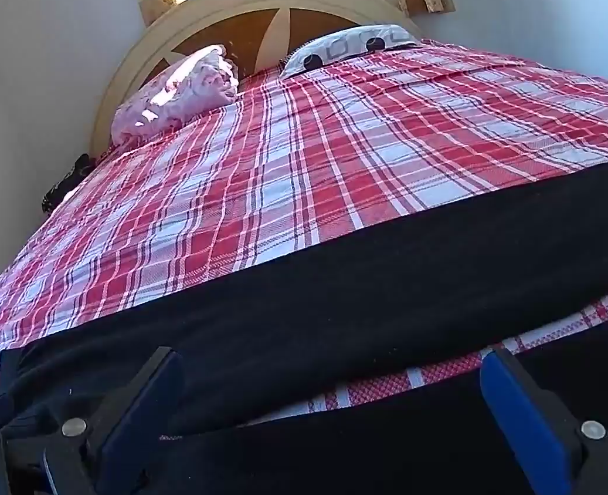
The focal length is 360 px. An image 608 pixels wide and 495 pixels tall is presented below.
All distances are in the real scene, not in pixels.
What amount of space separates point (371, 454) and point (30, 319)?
0.555 metres

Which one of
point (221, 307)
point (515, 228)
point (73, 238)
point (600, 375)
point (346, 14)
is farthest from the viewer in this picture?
point (346, 14)

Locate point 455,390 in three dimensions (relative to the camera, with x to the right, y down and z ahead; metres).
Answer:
(0.079, 0.076, 0.168)

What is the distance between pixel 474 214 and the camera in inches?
10.54

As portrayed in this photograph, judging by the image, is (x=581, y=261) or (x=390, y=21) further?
(x=390, y=21)

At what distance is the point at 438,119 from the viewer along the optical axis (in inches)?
21.11

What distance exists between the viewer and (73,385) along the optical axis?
0.296 metres

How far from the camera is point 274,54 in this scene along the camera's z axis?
1622 millimetres

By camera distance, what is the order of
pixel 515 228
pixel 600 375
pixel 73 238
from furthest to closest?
pixel 73 238 > pixel 515 228 > pixel 600 375

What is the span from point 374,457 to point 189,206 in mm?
471

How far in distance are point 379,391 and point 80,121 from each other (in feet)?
6.980

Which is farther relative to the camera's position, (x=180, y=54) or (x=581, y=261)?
(x=180, y=54)

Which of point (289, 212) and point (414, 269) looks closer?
point (414, 269)

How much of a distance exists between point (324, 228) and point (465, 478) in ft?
0.859

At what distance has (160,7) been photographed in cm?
142.6

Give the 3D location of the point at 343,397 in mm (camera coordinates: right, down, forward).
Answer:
(22, 86, 194)

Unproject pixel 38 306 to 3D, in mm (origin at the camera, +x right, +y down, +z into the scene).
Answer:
(-439, 96, 472)

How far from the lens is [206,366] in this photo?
10.13 inches

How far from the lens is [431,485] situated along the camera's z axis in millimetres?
136

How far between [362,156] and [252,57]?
4.708 ft

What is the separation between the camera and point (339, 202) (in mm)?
393

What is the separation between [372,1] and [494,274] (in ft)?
5.918

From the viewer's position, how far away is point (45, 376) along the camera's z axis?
30.8 centimetres
